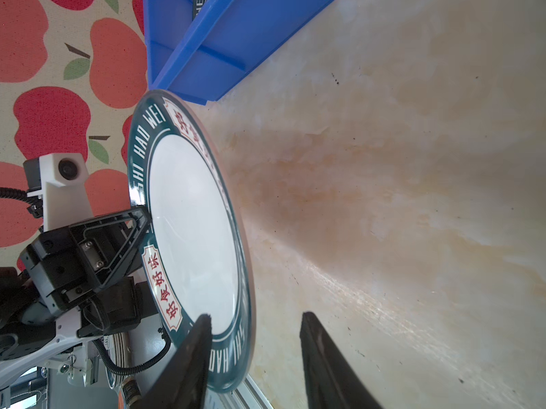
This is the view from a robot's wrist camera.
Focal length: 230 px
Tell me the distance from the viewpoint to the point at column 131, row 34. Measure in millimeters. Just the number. 530
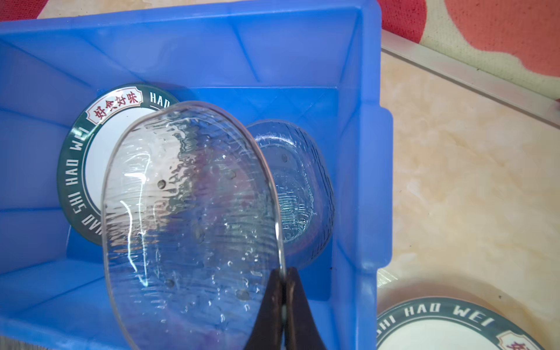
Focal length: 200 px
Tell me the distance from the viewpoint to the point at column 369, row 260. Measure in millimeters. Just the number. 112
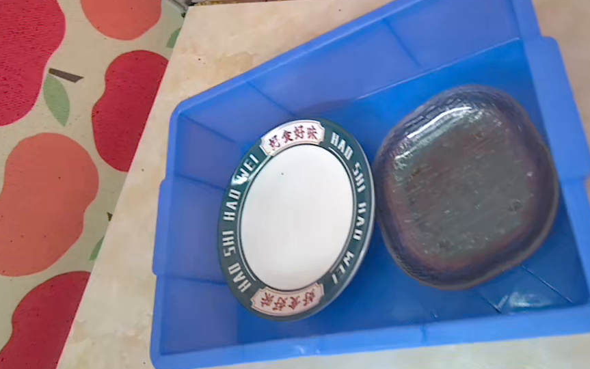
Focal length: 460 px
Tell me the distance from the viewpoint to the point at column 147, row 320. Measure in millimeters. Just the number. 591
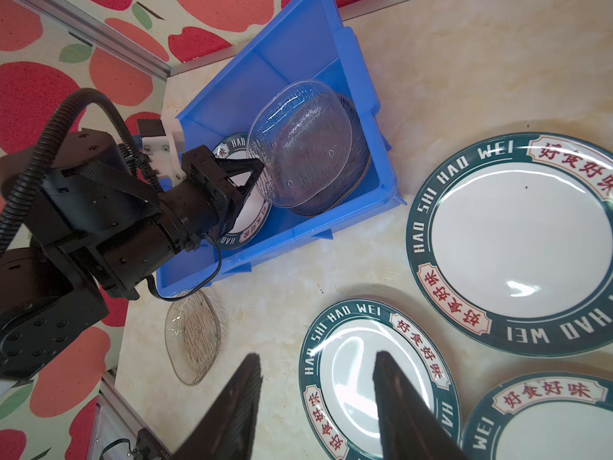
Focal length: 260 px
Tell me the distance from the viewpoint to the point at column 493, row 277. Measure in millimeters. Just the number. 238
